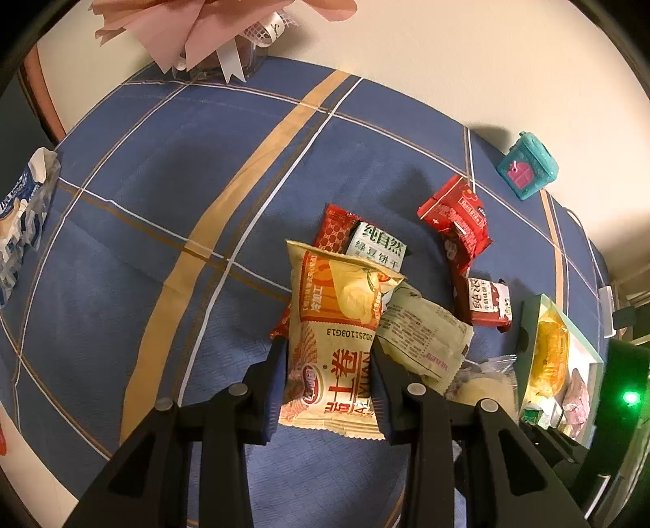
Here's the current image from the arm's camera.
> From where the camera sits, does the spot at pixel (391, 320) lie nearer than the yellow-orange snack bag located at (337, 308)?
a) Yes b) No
b
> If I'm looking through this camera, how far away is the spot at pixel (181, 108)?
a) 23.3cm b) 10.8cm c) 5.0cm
a
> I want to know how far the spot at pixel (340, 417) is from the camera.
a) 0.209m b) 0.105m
b
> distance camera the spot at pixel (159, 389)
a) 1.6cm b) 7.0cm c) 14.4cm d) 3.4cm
c
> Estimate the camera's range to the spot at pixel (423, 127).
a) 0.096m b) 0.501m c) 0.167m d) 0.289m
d
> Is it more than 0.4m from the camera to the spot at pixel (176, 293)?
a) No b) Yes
a
